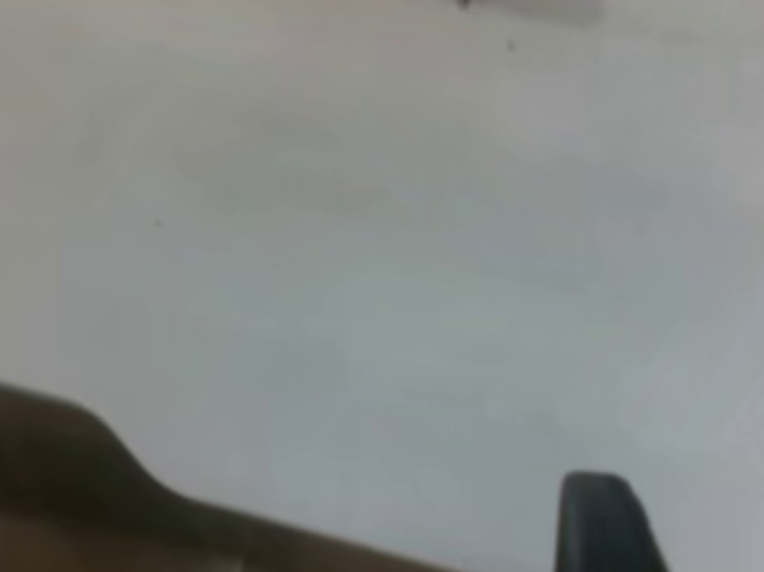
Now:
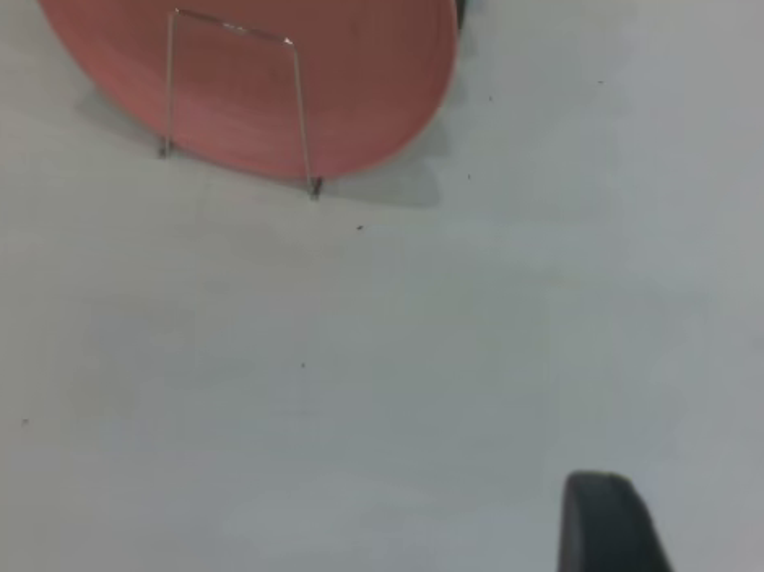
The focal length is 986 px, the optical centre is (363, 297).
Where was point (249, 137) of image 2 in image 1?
out of view
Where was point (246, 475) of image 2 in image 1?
[370, 299]
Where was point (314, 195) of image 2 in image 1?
[463, 2]
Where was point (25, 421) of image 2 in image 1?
[157, 225]
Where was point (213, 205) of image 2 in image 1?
[354, 8]
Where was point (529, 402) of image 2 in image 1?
[671, 250]
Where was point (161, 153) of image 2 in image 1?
out of view
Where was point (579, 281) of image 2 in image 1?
[745, 121]
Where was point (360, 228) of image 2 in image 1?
[509, 44]
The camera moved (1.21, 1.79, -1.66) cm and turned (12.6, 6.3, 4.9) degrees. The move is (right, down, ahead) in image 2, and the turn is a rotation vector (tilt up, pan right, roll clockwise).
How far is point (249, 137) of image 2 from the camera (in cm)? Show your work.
Match in image 1: out of view, so can't triangulate
Estimated depth ≈ 52.8 cm
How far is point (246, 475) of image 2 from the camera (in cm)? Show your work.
Match in image 1: (370, 299)
Lens distortion: small
With the camera's turn undone = (370, 299) rotated by (-12.6, -6.3, -4.9) degrees = (269, 524)
Shift in y = 524 − 475 = 49 px
Pixels from centre = 524 − 297 = 227 px
Depth = (focal length × move down − pixels from centre × move ahead) / shift = (986 × 1.79 − 227 × (-1.66)) / 49 = (1764.94 − (-376.82)) / 49 = 2141.76 / 49 = 43.7 cm
